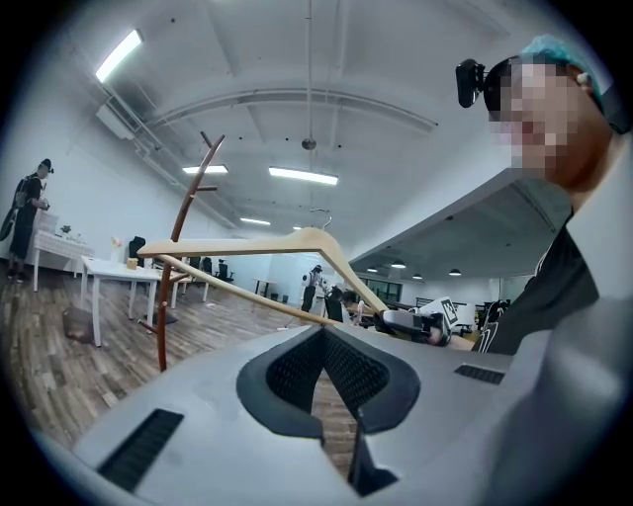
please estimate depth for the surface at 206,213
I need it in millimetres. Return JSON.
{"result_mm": 4463}
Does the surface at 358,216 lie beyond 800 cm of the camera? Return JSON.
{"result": false}
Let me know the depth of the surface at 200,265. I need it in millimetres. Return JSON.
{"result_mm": 4372}
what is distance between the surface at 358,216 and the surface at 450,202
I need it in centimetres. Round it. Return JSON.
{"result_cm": 395}
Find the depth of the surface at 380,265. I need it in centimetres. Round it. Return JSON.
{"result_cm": 593}
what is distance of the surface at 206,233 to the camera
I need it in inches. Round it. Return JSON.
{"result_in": 181}
